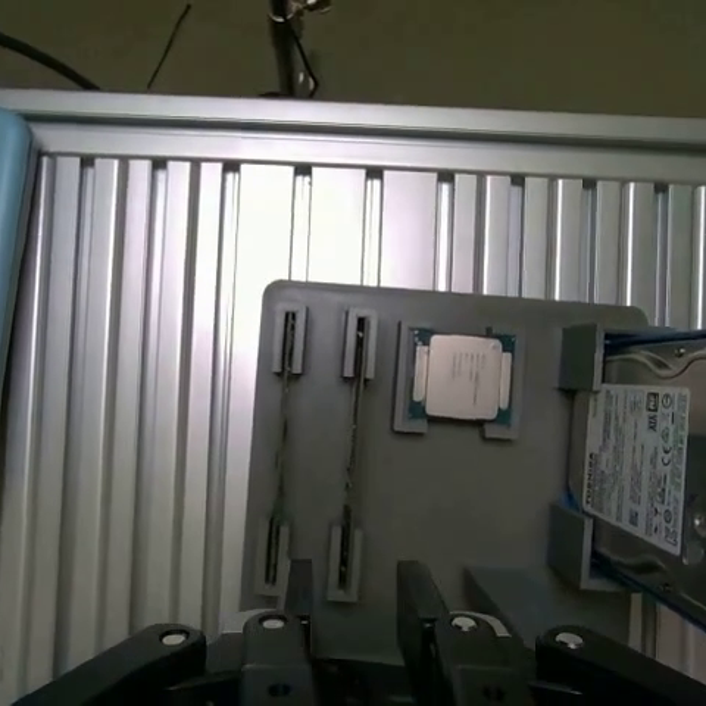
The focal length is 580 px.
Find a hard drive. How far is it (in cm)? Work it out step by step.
Location: (680, 471)
Edges: (675, 334), (675, 609)
Size in the image = 609 - 334 = 275 px
Actual size ~ 10.4 cm
Distance = focal length * actual size / size in the image = 580 * 10.4 / 275 = 21.9 cm
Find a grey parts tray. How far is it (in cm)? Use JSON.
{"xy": [459, 515], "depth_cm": 30.4}
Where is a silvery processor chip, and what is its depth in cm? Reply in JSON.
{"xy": [459, 375], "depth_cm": 29.4}
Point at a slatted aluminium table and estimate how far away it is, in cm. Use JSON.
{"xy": [137, 369], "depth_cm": 31.9}
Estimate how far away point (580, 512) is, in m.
0.28
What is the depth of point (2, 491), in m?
0.32
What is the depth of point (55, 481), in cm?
31.6
